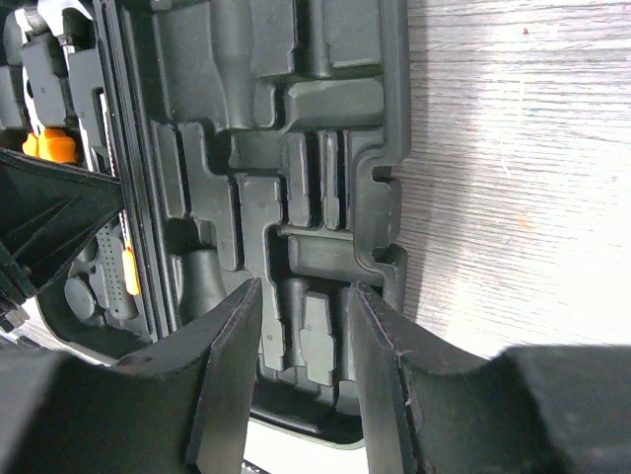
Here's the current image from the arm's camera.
If the hand keeps moving straight where it points, how far until the fingertips are level with the tool case near [248, 120]? I need it in inches. Roughly is fine.
Answer:
It's 3 in.
Is the tool case near [248, 120] leftward or rightward of the gripper?
Answer:
Left, as far as I can tell.
